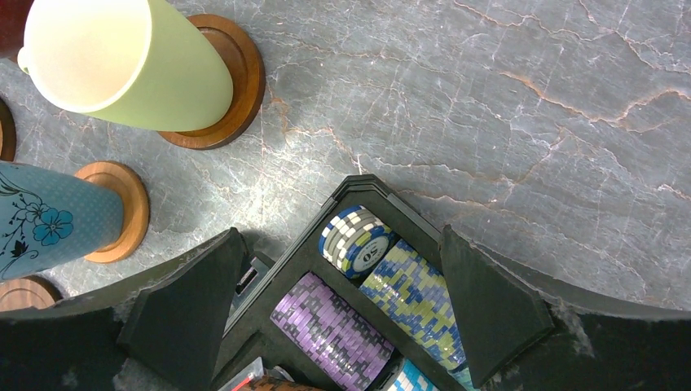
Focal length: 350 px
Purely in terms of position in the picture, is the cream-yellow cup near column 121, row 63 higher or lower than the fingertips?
The cream-yellow cup near column 121, row 63 is higher in the picture.
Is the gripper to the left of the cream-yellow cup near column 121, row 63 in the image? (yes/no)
No.
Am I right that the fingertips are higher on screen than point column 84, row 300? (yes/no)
Yes.
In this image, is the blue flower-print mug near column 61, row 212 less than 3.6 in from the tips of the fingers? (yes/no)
No.
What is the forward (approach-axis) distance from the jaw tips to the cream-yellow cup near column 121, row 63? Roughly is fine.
13 cm from the fingertips.
